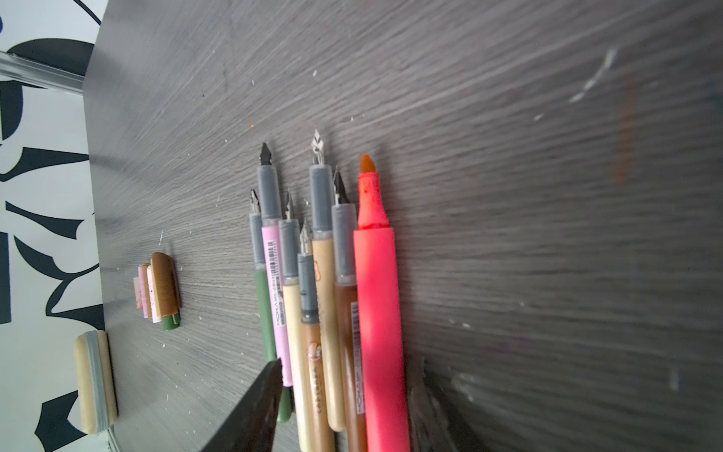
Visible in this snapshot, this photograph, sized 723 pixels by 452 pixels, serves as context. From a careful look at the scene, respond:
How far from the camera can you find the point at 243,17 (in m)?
0.155

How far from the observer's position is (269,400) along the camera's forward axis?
7.6 cm

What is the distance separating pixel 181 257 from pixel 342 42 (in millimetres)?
226

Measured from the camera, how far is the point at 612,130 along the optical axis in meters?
0.061

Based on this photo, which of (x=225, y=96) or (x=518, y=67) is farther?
(x=225, y=96)

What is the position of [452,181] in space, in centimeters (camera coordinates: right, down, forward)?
(3.5, -1.4, 8.3)

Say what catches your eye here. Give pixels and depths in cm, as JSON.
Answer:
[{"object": "uncapped pink marker", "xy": [377, 312], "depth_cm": 8.9}]

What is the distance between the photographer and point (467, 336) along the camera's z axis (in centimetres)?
8.3

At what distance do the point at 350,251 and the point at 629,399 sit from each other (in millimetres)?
84

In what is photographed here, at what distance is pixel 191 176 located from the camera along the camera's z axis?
0.214m

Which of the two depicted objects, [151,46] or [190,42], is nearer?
[190,42]

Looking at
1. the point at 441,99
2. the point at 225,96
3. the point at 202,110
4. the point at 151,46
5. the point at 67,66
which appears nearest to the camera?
the point at 441,99

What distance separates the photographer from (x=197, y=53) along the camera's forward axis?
197mm

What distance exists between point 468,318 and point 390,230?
37 millimetres

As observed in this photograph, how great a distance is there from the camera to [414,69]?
0.090m

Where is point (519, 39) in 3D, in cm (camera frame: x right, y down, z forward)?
(4.8, -5.0, 7.1)

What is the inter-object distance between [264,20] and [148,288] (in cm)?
26.9

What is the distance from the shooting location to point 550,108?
0.222ft
